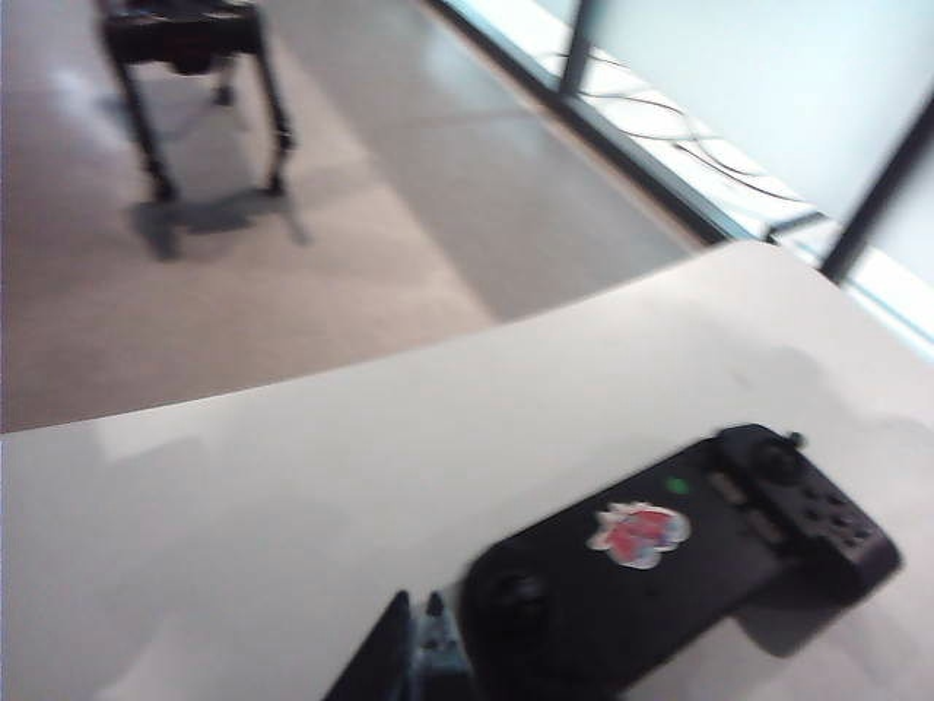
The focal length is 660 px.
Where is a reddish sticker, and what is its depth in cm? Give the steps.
Pixel: (638, 532)
Endpoints: (599, 523), (677, 546)
Size in pixels = √((677 − 599)² + (546 − 523)²) = 81 px
Physical size ≈ 4.0 cm
Distance from the camera = focal length × physical size ÷ size in pixels = 660 × 4.0 ÷ 81 = 32.6 cm
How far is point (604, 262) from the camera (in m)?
1.712
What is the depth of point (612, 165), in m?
2.081
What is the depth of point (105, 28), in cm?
128.8
